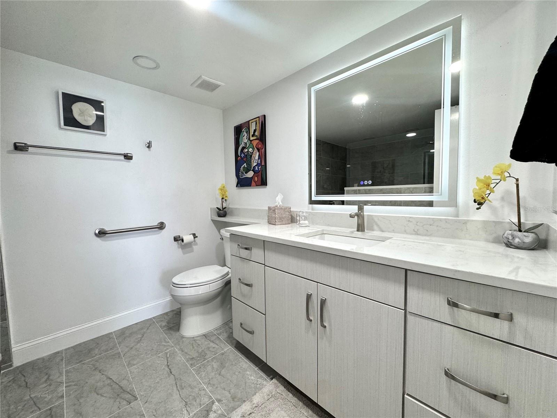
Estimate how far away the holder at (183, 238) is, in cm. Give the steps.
Opposite edges: (173, 240), (197, 237)
Actual size ≈ 24.9 cm
Apparent size = √((197 - 173)² + (240 - 237)²) = 24 px
Focal length ≈ 230 px
Depth = focal length × actual size / apparent size = 230 × 24.9 / 24 = 238.6 cm
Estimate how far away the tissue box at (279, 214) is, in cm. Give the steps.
Opposite edges: (267, 215), (291, 215)
Actual size ≈ 19.9 cm
Apparent size = 291 - 267 = 24 px
Depth = focal length × actual size / apparent size = 230 × 19.9 / 24 = 190.7 cm
